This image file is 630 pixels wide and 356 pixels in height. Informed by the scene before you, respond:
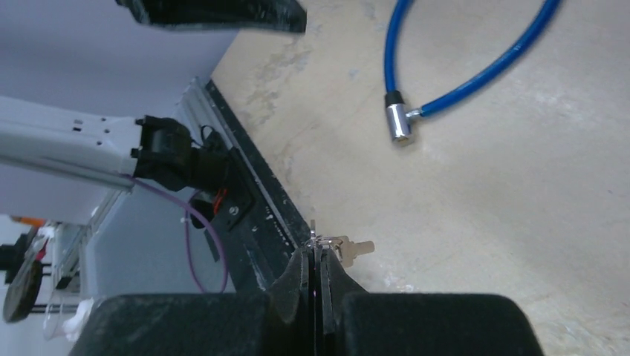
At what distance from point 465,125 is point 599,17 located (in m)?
0.134

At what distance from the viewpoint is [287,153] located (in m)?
0.470

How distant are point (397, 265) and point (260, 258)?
0.200 metres

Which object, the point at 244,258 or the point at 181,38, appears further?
the point at 181,38

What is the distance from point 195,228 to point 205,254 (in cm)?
6.2

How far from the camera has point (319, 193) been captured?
0.414 metres

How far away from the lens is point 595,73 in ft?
0.860

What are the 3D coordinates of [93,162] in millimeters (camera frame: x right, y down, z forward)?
(-288, -25, 404)

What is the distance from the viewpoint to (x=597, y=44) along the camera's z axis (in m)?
0.266

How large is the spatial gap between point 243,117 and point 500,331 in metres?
0.570

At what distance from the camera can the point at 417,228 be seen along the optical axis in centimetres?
32.2

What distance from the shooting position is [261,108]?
1.752ft

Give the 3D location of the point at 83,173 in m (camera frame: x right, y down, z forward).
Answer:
(-0.511, -0.019, 0.688)

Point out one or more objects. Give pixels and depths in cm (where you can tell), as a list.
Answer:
- blue looped cable lock [480, 81]
- beige table [519, 208]: 27.2 cm
- small silver key [352, 248]

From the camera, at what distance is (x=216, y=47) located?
26.94 inches

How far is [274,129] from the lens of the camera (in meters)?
0.500

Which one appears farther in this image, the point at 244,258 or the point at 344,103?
the point at 244,258

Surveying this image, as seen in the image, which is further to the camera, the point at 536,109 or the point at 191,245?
the point at 191,245
